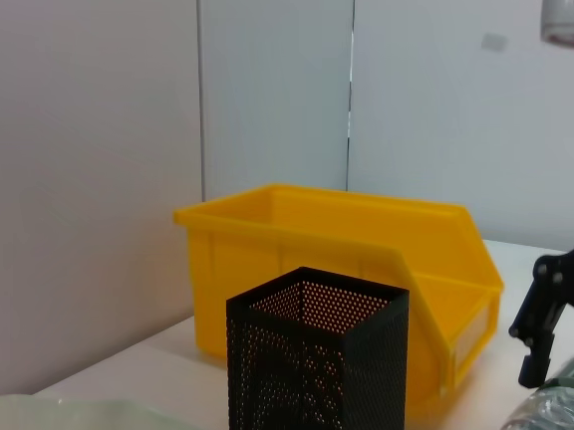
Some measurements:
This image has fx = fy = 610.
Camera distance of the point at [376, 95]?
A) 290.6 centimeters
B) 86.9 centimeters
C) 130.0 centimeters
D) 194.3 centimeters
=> B
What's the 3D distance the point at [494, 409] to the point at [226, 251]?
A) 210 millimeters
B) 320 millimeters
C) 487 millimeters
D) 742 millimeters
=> A
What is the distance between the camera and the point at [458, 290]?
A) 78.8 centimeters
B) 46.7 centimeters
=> B
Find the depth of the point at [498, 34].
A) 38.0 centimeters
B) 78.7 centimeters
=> B
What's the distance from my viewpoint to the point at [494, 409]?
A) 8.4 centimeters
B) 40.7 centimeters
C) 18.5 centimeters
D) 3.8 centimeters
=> B
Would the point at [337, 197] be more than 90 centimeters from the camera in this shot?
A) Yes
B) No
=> B
